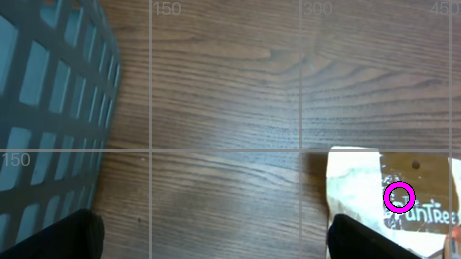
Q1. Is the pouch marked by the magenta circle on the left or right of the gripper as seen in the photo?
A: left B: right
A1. B

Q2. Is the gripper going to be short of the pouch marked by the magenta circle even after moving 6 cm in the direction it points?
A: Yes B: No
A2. A

